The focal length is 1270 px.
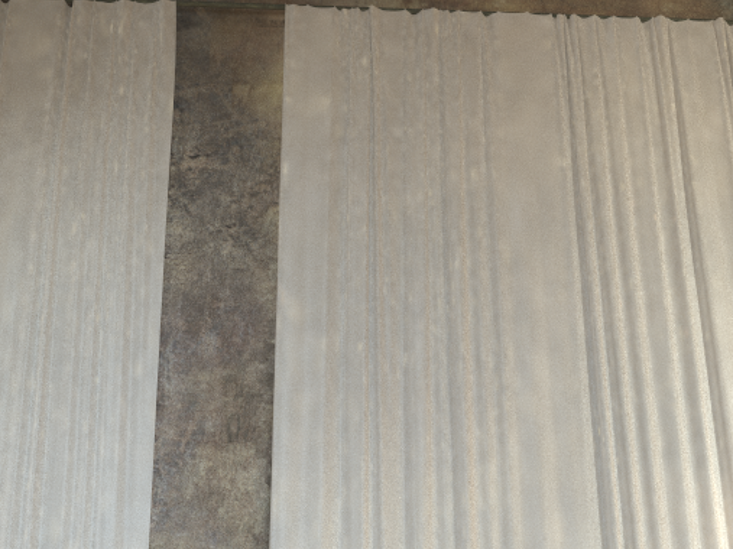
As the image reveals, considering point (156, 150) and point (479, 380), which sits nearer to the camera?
point (479, 380)

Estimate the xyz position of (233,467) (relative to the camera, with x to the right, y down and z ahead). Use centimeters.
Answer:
(-104, 151, 985)

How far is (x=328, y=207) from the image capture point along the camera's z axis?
424 inches

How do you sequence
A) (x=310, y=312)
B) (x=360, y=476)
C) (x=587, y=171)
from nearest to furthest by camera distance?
(x=360, y=476) < (x=310, y=312) < (x=587, y=171)

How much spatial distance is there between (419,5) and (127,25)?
2.71 meters

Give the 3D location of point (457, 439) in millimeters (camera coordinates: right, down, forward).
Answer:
(713, 1301, 9913)

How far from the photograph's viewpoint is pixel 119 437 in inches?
382

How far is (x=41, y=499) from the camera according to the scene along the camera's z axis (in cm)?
948

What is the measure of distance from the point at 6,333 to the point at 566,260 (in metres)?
4.62

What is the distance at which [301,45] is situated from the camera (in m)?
11.5

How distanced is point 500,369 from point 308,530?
2.06 meters

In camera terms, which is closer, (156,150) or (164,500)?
(164,500)

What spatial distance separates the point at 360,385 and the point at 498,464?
125 centimetres

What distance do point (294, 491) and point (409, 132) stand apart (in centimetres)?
342

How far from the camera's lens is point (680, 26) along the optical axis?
473 inches

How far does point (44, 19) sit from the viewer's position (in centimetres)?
1146

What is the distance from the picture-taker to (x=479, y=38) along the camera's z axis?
1173 centimetres

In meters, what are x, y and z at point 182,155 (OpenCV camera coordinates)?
(-1.60, -1.03, 11.11)

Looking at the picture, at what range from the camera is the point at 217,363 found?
33.6 feet

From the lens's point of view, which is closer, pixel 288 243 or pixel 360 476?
pixel 360 476

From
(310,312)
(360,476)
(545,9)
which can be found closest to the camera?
(360,476)

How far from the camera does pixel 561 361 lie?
10.3 m

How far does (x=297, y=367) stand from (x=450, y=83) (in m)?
3.07
